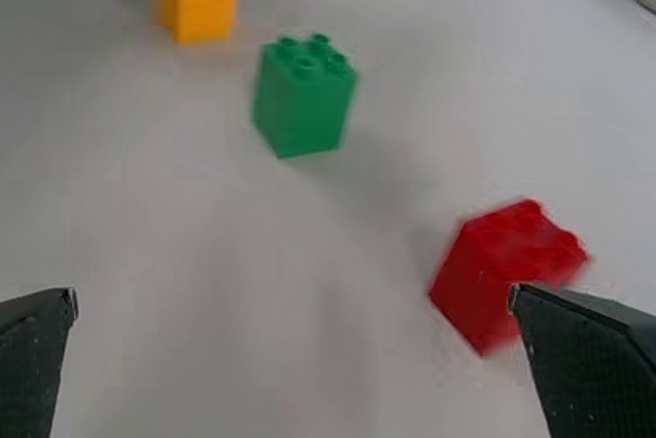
Before I do anything, I need to know how wide the green cube at (306, 79) is.
Answer:
0.040 m
depth of the red cube at (510, 245)
Answer:
0.200 m
